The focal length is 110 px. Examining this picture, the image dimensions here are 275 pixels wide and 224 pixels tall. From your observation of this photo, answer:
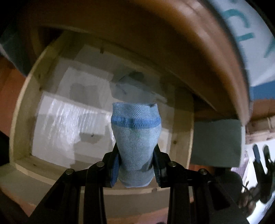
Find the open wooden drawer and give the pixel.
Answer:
(19, 110)

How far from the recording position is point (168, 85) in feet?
1.032

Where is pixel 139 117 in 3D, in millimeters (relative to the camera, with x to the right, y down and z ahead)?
(2, 0, 77)

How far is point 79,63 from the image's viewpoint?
20.0 centimetres

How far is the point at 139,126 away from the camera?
76mm

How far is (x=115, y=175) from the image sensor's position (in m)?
0.075

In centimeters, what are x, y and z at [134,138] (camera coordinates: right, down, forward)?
(-0.2, 1.6, 7.9)

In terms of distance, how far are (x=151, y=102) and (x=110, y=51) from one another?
179mm

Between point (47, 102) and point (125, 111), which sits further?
point (47, 102)

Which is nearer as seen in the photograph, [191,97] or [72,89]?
[72,89]

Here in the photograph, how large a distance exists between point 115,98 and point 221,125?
0.364 meters

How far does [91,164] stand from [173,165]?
181 mm

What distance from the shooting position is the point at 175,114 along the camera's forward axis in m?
0.304

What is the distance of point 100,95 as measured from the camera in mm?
221

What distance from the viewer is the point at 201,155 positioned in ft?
1.121

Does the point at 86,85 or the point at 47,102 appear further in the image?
the point at 86,85

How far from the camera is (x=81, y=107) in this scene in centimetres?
19.8

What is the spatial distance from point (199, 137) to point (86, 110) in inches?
15.74
